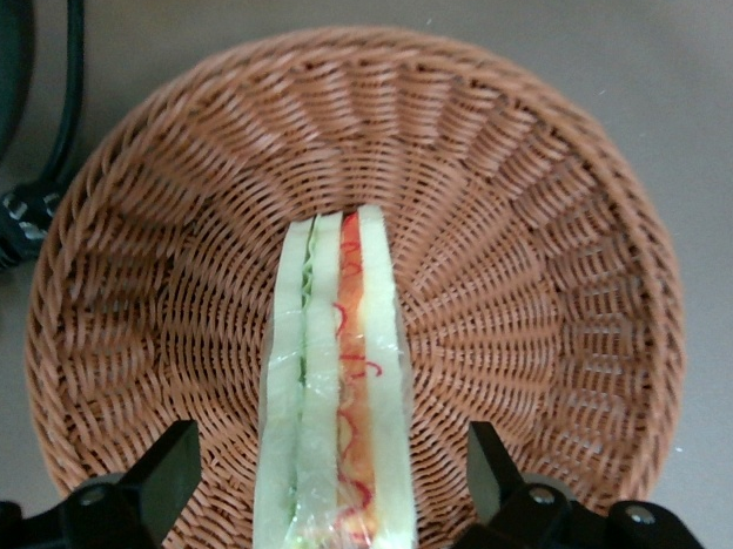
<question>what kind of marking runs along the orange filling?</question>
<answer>There's a thin red squiggly line running along it.</answer>
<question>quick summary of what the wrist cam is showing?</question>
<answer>A wrapped sandwich sits in a round woven basket on a grey surface, with two black gripper fingers at the bottom edge.</answer>
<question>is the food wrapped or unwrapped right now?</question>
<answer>It's wrapped in clear plastic.</answer>
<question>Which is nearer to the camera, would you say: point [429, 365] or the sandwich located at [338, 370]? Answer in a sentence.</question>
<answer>Looking at point [429, 365] and the sandwich located at [338, 370], the camera sits closer to the sandwich located at [338, 370].</answer>
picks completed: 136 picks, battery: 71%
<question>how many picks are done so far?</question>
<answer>136 picks</answer>
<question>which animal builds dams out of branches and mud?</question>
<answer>The beaver</answer>
